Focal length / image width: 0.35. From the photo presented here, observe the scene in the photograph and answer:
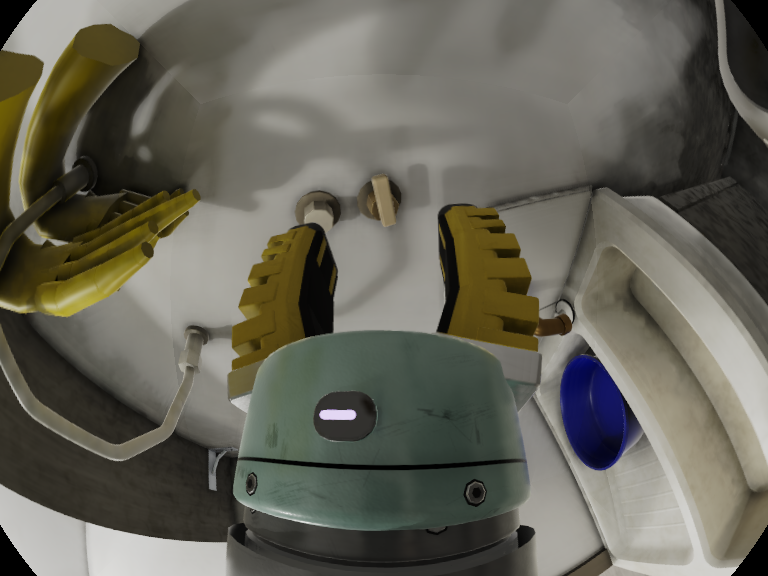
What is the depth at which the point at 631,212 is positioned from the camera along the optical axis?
190 mm

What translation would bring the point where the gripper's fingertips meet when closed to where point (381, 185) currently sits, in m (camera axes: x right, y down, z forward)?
(-0.001, -0.050, 0.044)

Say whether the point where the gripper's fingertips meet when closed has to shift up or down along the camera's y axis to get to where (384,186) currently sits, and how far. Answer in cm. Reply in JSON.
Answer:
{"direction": "up", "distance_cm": 4.9}

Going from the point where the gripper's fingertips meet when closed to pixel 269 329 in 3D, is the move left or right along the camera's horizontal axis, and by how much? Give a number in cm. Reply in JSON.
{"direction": "left", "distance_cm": 3.3}

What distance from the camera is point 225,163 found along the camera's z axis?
146mm

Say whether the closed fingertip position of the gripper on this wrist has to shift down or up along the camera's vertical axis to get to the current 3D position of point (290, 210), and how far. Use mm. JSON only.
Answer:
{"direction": "up", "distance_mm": 41}

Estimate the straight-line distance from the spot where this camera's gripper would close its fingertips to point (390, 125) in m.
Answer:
0.103

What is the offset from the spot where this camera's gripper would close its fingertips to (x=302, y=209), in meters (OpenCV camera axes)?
(-0.058, -0.041, 0.065)

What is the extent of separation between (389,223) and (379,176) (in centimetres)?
3.5

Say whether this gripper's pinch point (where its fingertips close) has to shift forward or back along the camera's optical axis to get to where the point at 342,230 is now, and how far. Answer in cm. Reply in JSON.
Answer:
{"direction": "forward", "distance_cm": 8.8}

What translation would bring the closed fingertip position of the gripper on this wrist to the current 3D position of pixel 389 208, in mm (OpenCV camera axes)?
(4, -38, 57)

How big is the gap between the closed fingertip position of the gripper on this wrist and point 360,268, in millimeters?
119

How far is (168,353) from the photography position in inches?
9.47

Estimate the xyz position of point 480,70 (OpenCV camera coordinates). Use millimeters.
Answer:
(68, -153, 140)

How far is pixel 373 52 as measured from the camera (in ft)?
0.402

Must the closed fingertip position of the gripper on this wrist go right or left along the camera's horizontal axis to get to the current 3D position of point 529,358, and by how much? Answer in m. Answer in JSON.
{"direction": "right", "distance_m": 0.033}

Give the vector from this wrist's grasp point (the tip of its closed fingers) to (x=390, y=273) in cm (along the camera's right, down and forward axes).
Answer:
(0.6, 0.1, 13.0)

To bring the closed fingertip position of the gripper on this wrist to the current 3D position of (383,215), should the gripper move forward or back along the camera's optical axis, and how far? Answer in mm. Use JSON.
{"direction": "forward", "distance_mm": 59}
